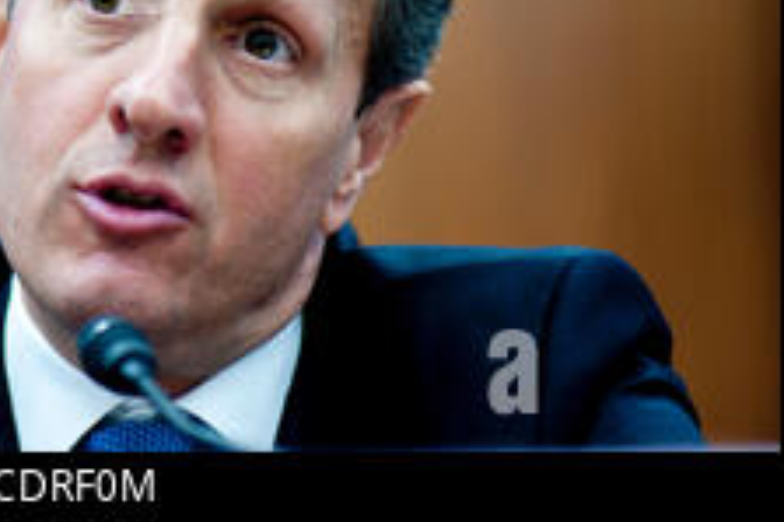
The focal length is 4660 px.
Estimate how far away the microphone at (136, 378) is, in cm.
151.8
